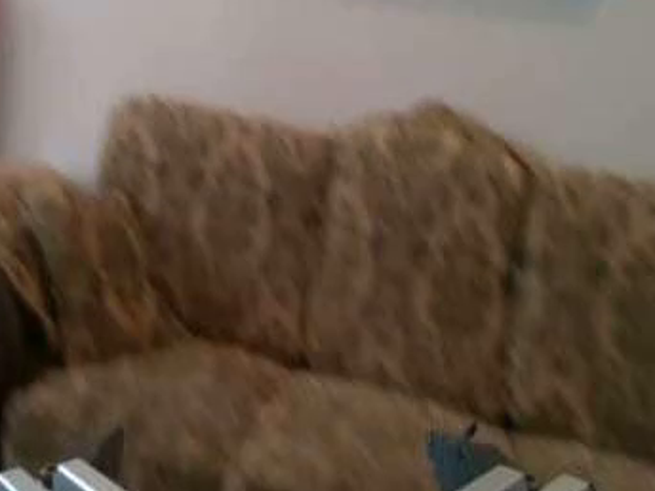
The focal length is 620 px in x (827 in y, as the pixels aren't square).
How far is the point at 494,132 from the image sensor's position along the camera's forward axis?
1.98 metres

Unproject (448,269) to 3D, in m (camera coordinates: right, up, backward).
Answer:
(0.315, -0.047, -1.726)

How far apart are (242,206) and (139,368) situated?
0.51 meters

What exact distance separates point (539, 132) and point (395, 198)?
20.35 inches

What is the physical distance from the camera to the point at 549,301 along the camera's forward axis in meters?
1.67

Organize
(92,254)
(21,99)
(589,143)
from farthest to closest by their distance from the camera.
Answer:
(21,99)
(589,143)
(92,254)

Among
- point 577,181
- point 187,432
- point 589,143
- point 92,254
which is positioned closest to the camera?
point 187,432

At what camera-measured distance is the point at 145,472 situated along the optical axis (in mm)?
1225

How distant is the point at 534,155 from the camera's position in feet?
6.50

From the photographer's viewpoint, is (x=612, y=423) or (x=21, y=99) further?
(x=21, y=99)

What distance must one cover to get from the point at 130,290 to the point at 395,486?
2.615 feet

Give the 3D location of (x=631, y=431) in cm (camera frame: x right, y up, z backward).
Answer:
(71.6, -33.3, -159.9)

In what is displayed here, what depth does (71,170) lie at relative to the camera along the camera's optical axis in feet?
7.38

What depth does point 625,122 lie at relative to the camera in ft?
6.33

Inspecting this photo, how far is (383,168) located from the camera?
1.79m

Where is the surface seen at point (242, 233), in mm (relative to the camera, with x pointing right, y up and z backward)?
(-253, 28, -1811)

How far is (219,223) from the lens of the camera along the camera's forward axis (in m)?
1.82

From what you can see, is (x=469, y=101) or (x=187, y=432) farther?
(x=469, y=101)

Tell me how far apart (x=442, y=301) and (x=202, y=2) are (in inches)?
44.63

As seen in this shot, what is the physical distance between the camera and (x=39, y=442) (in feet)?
4.20

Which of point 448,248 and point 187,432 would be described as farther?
point 448,248

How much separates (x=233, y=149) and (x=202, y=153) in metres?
0.10

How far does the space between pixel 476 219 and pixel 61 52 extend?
158.1 centimetres
